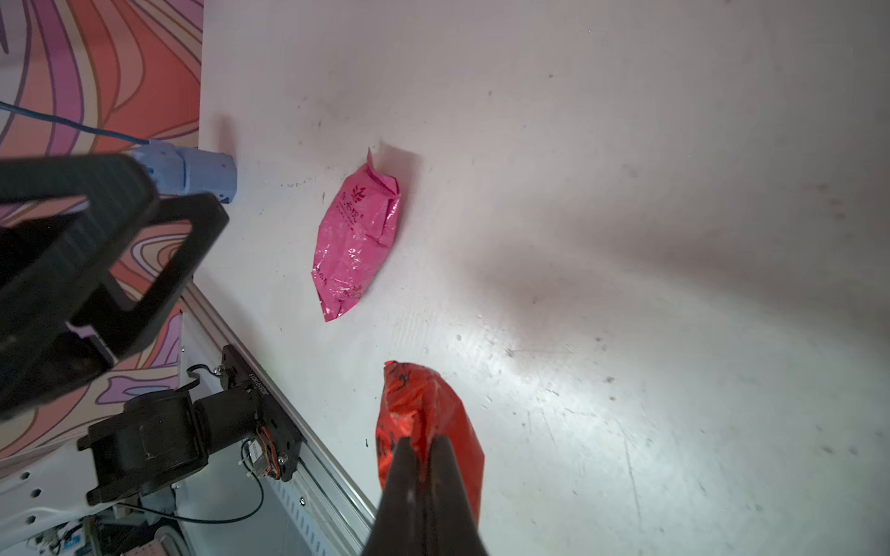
The range from the camera to the red bag @ 422,408 is 10 cm.
The length of the pink tea bag @ 357,228 is about 12 cm.
Taking depth into account, the red bag @ 422,408 and the pink tea bag @ 357,228 are 16 cm apart.
